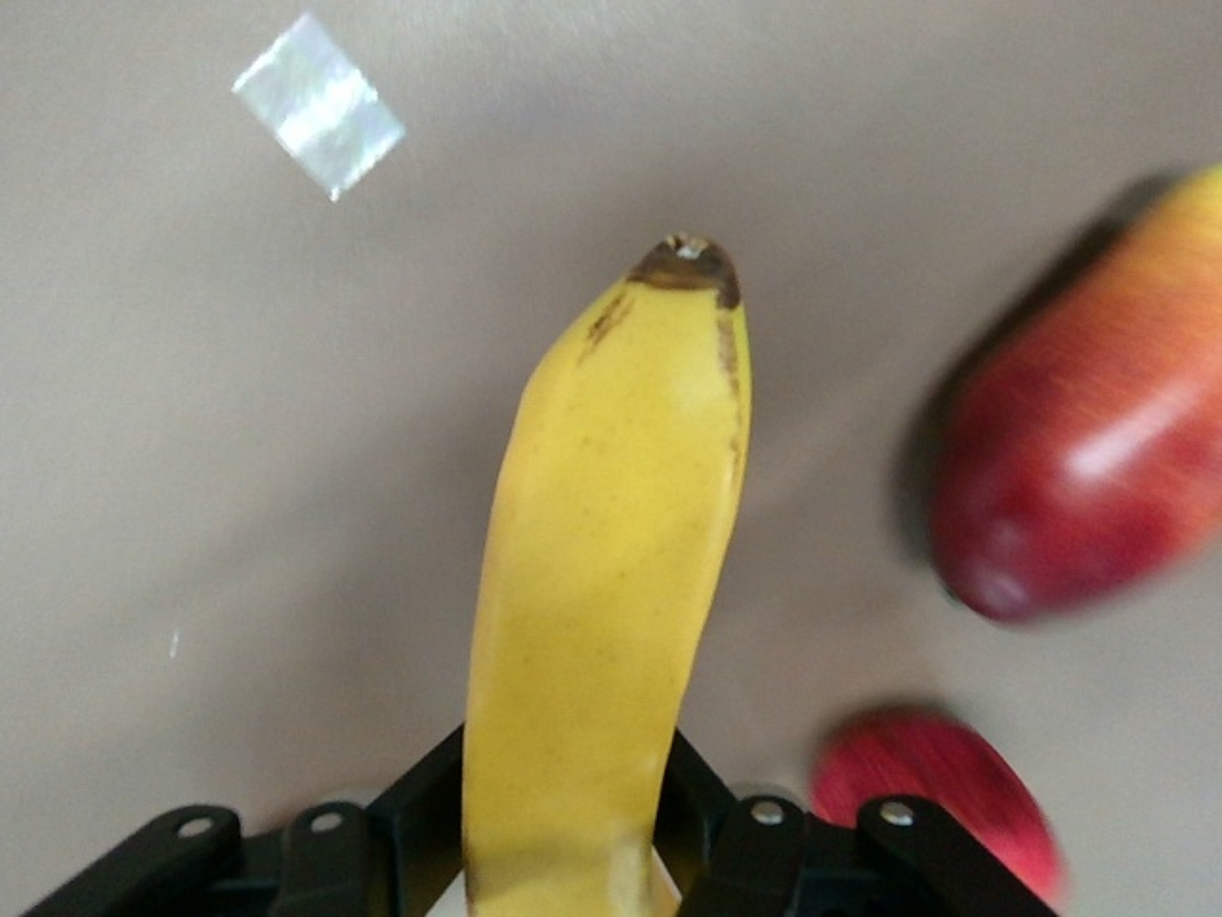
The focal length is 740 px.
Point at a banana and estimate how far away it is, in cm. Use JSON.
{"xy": [625, 457], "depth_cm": 9.6}
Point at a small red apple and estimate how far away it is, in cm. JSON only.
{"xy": [919, 753], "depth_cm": 23.6}
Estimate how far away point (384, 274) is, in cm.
18.0
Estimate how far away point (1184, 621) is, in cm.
26.1
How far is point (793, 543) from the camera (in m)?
0.228
